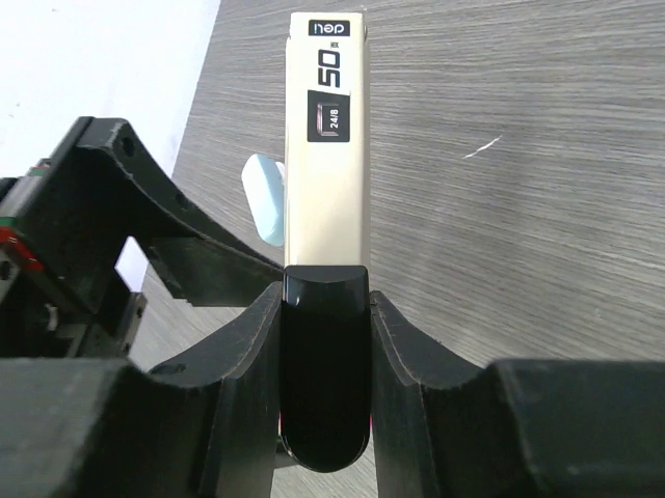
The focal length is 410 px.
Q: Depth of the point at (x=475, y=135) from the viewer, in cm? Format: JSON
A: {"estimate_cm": 25.1}
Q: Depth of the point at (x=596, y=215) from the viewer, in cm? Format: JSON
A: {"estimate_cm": 20.0}
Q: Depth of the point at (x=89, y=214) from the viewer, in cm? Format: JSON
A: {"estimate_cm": 14.9}
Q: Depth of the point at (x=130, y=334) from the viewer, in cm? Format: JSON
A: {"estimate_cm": 18.8}
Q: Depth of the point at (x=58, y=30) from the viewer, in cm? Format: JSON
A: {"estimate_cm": 46.8}
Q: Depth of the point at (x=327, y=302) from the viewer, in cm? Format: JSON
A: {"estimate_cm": 11.8}
